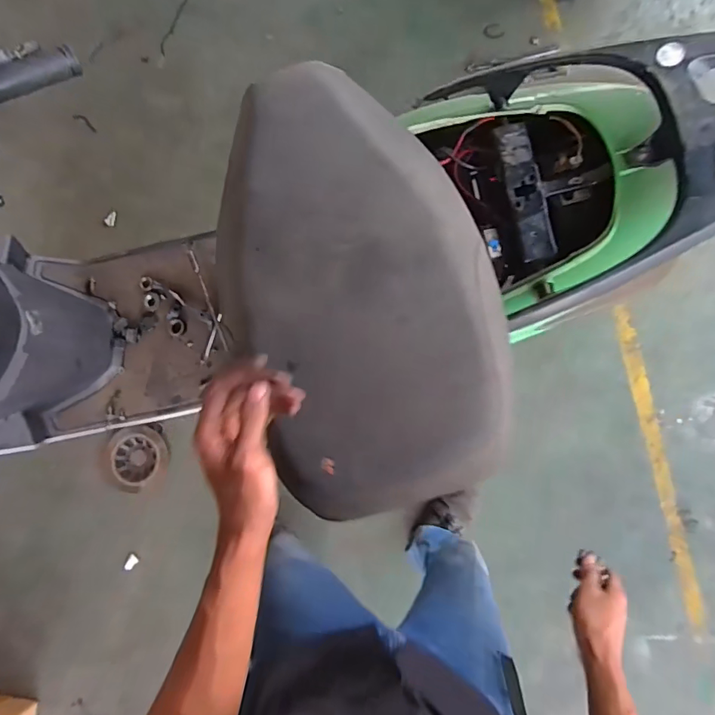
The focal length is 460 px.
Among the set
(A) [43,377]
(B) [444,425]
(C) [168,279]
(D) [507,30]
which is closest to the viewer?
(B) [444,425]

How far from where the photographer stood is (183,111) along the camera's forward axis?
170.7 centimetres

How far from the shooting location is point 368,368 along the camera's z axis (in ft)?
1.549

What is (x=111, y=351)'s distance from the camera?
3.652ft

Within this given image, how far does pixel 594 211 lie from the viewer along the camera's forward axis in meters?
0.704

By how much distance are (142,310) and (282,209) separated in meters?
0.692

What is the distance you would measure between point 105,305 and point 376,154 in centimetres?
84.5

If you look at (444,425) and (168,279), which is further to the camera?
(168,279)

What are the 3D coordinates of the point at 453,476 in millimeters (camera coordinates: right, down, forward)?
(91, 113, 436)

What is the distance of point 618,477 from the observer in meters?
1.365

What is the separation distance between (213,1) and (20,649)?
236.0 centimetres

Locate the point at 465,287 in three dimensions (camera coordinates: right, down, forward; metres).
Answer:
(0.116, -0.075, 0.495)

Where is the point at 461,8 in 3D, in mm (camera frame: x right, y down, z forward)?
(358, -1208, 1591)

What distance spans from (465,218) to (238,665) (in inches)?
20.82

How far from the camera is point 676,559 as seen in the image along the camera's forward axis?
4.389 ft

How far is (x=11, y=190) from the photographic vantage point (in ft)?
5.292

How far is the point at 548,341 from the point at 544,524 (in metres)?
0.523

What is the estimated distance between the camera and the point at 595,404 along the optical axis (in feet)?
4.433

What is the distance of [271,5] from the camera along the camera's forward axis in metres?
1.685

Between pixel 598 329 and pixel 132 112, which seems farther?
pixel 132 112

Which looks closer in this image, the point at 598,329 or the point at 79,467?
the point at 598,329

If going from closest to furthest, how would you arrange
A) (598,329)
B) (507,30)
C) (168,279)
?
(168,279), (598,329), (507,30)

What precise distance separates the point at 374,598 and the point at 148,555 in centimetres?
74.9
